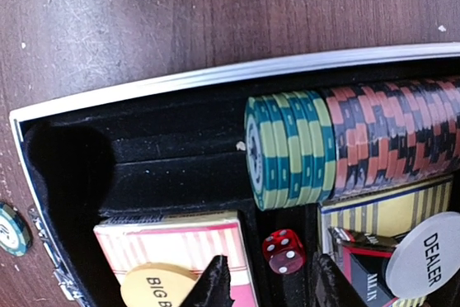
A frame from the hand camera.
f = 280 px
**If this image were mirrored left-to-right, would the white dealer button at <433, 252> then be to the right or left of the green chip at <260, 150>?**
left

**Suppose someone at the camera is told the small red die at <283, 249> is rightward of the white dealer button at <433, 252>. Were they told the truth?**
no

